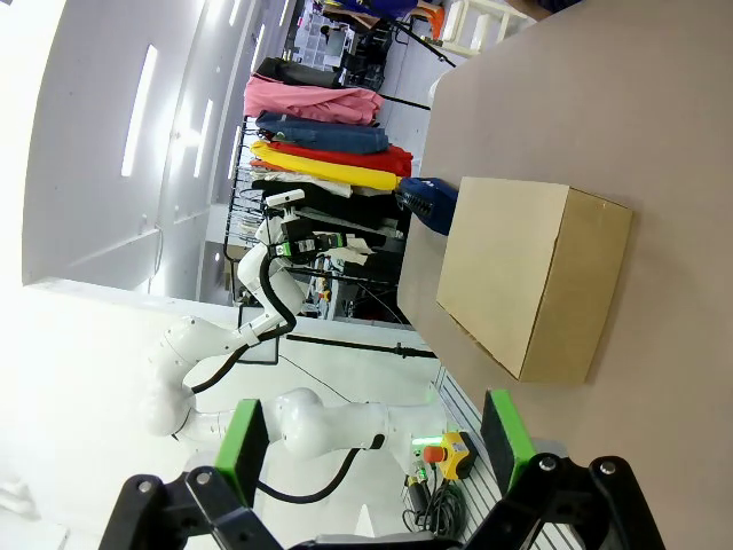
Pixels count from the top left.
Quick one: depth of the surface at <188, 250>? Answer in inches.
The camera is 209.3 in from the surface at <188, 250>.
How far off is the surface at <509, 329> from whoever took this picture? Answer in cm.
38.9 cm from the camera.
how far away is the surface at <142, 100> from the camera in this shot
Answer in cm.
About 283.9 cm.
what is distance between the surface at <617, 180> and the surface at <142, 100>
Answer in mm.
3541 mm
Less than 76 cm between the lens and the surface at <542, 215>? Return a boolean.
True
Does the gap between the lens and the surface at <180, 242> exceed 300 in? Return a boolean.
False
